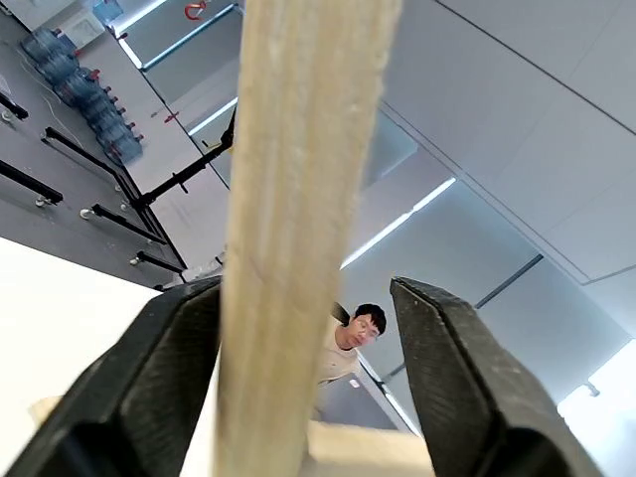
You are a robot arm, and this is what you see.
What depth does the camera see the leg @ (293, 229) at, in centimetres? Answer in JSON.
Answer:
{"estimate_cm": 6.6}
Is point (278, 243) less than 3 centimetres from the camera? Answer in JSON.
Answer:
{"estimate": false}
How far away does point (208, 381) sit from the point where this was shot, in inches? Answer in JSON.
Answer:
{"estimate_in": 3.1}
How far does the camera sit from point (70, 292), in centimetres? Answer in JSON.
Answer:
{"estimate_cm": 45.2}
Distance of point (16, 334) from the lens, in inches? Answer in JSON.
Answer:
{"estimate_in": 13.4}
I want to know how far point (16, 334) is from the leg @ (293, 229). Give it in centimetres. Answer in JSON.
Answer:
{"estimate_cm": 44.6}
